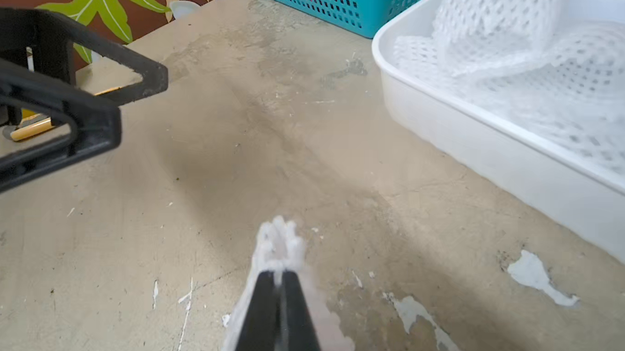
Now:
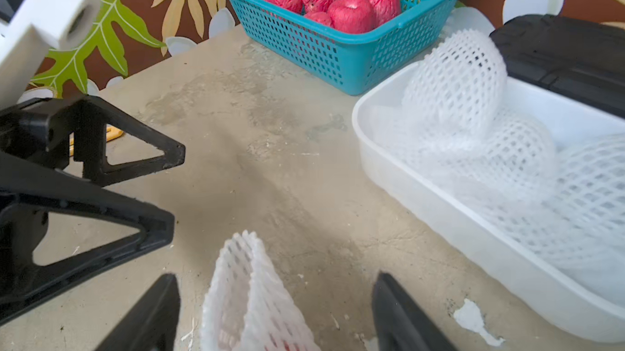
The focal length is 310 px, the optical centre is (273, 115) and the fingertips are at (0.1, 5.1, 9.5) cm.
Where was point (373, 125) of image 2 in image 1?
[398, 55]
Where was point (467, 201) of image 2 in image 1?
[527, 120]
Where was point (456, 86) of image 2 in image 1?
out of view
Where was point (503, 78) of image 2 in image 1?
out of view
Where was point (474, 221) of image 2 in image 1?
[537, 145]
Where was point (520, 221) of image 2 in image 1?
[603, 141]
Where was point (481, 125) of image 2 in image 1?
[542, 29]
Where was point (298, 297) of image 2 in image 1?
[311, 253]
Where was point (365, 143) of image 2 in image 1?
[389, 73]
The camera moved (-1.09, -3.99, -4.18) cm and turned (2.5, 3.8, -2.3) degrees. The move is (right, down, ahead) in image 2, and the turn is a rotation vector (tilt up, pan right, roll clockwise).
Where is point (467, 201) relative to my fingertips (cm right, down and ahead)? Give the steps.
In image 1: (527, 120)
Lens distortion: small, but non-square pixels can throw off triangulation
Depth by eye ≈ 22.0 cm
Right of the camera ≈ 13.8 cm
Down from the camera ≈ 5.7 cm
Offset = (right, down, depth) - fingertips = (13.8, 5.7, 22.0) - (0.1, 5.1, 9.5) = (13.7, 0.6, 12.5) cm
Between the fingers? no
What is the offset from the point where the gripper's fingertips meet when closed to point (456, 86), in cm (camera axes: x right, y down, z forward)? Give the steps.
In image 1: out of view, so can't triangulate
Depth by eye ≈ 26.0 cm
Right of the camera = (x - centre x) * depth / focal length = (456 - 273) * 26.0 / 310 = 15.3 cm
Down from the camera = (y - centre y) * depth / focal length = (86 - 115) * 26.0 / 310 = -2.4 cm
Offset = (right, down, depth) - fingertips = (15.3, -2.4, 26.0) - (0.1, 5.1, 9.5) = (15.2, -7.5, 16.5) cm
Between the fingers? no
